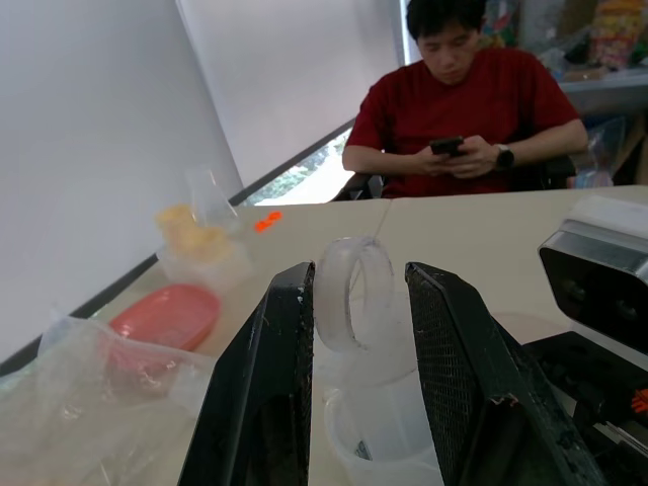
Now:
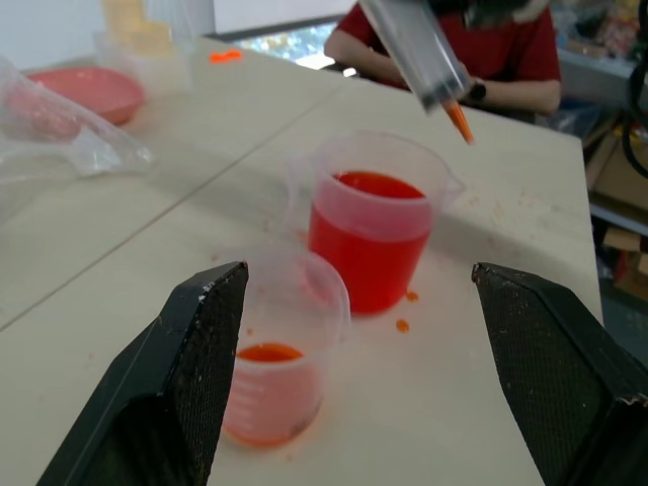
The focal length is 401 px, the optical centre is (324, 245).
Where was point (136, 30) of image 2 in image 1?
[194, 241]
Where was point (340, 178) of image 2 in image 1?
hidden
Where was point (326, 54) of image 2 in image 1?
[346, 169]
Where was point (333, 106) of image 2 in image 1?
[388, 240]
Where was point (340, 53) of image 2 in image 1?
[360, 165]
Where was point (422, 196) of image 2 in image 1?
hidden
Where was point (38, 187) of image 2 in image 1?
[159, 448]
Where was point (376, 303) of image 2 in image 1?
out of view
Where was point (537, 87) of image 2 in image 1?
[560, 131]
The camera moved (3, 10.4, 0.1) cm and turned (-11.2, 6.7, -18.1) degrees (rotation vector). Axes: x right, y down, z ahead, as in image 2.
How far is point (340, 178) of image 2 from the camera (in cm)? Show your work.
In image 1: hidden, so can't triangulate
Depth: about 30.0 cm
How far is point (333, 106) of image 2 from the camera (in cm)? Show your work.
In image 1: (388, 240)
Lens distortion: small
Corrected for the turn = (388, 240) rotated by (11.2, -6.7, 18.1) degrees = (353, 175)
Parallax in y = 175 - 106 = 69 px
Pixels from centre = 175 - 245 = -70 px
Depth = (focal length * move down - pixels from centre * move ahead) / parallax = (401 * 10.4 - (-70) * 0.1) / 69 = (4170.4 - (-7)) / 69 = 4177.4 / 69 = 60.5 cm
